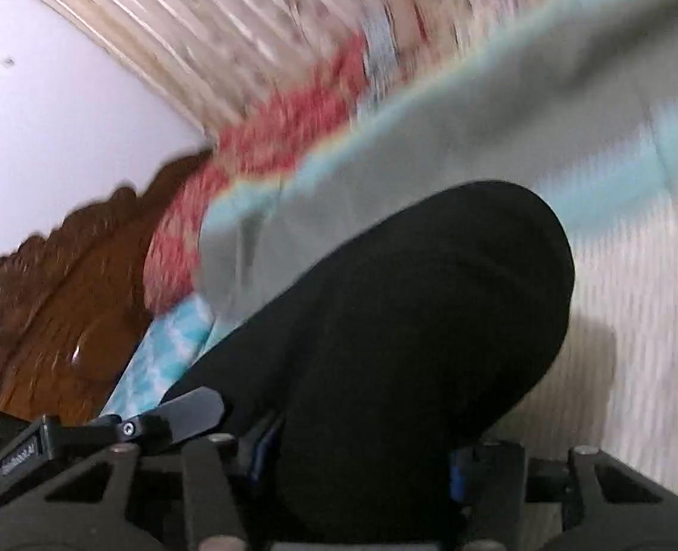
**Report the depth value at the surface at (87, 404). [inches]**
~37.9 inches

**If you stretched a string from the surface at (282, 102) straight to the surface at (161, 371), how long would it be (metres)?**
~0.786 metres

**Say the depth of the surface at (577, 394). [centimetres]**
~24.4 centimetres

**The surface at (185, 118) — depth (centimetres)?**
~154.3 centimetres

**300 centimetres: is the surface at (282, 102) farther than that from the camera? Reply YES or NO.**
NO

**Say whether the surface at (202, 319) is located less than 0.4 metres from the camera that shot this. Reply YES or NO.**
NO

